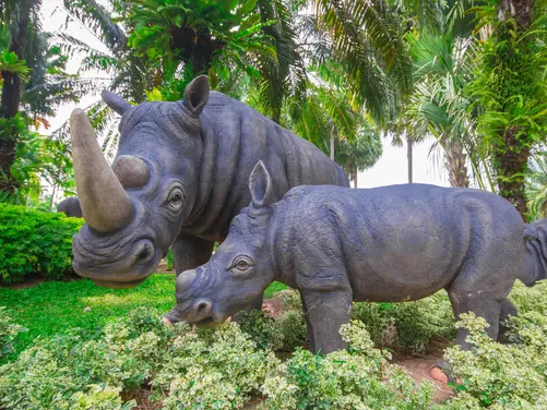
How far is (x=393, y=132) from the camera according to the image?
2377cm

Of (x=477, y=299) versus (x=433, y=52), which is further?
(x=433, y=52)

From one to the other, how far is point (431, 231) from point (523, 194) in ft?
12.1

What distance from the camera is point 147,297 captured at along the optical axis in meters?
6.90

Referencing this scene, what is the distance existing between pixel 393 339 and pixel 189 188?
2.50 meters

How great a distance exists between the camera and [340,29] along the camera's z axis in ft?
25.3

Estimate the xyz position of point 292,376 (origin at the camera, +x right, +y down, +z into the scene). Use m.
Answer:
(0.10, 0.93, 2.04)

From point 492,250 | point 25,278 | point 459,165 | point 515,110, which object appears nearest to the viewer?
point 492,250

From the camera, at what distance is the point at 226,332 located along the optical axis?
2717 millimetres

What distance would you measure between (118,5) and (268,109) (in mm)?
5655

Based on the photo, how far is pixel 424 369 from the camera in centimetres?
318

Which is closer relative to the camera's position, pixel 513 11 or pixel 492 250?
pixel 492 250

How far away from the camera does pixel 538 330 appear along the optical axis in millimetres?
2726

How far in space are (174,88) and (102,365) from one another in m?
4.19

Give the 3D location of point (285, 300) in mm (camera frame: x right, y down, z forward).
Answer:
(158, 1238, 4896)

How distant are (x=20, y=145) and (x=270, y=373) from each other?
11724 mm

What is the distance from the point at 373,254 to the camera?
105 inches

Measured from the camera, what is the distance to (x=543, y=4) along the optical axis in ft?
16.9

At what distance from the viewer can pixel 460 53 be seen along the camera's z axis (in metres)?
10.2

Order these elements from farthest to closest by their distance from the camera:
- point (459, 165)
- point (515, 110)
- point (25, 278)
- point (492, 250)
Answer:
point (459, 165), point (25, 278), point (515, 110), point (492, 250)

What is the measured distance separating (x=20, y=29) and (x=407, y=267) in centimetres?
1339

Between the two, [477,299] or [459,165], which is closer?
[477,299]

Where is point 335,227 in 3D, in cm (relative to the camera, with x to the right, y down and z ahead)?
(45, 16, 269)
